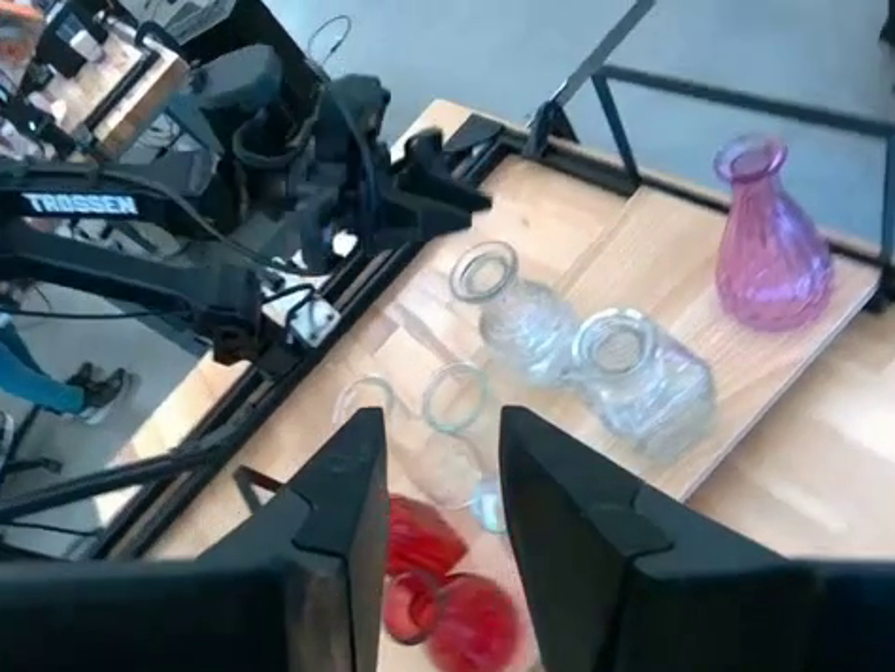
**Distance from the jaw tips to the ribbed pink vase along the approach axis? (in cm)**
27.8 centimetres

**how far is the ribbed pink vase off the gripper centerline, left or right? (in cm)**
24.1 centimetres to the right

